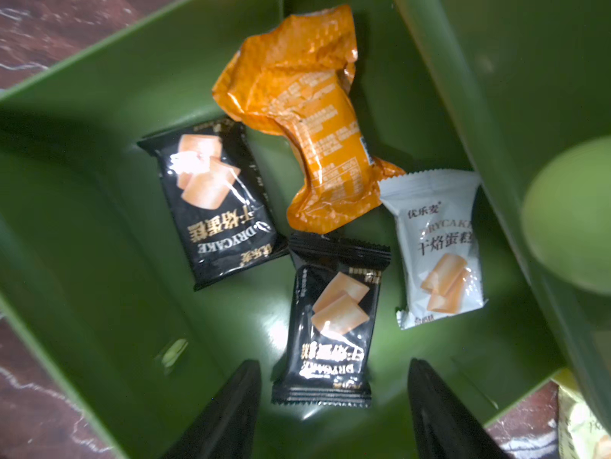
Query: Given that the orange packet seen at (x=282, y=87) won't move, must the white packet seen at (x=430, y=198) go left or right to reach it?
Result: left
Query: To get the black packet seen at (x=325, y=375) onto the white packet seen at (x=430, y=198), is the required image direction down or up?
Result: up
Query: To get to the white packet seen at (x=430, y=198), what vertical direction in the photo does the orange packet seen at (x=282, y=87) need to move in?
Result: down
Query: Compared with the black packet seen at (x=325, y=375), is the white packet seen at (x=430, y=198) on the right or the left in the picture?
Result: right
